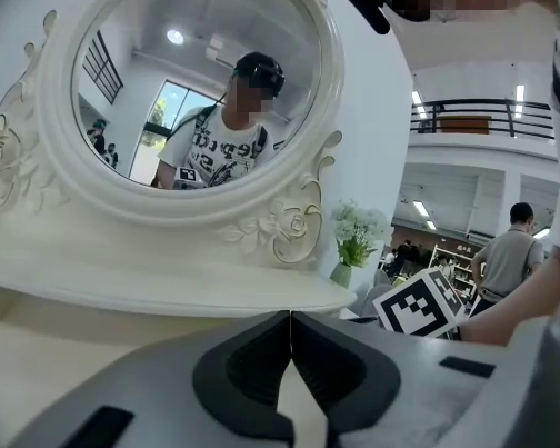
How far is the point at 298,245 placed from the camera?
345 mm

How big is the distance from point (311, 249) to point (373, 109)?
51.2cm

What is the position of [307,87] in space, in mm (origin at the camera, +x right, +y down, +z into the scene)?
(56, -301, 309)

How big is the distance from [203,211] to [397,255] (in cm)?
606.2

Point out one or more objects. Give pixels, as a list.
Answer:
- oval mirror [202,79]

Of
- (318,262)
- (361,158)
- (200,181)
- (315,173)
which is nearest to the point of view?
(200,181)

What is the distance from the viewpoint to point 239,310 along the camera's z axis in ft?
0.580

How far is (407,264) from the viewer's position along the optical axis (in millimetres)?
4436

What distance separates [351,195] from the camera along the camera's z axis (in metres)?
0.457

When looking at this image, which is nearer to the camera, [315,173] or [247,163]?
[247,163]

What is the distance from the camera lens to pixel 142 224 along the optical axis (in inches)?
7.63

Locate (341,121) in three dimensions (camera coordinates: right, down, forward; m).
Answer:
(0.151, -0.259, 0.370)

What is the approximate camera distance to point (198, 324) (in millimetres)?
171

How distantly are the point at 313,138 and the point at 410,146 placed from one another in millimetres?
2893

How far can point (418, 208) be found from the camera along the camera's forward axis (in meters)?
3.404

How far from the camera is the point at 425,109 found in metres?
2.062

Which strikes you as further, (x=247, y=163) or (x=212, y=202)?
(x=247, y=163)

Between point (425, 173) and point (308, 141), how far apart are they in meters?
3.255
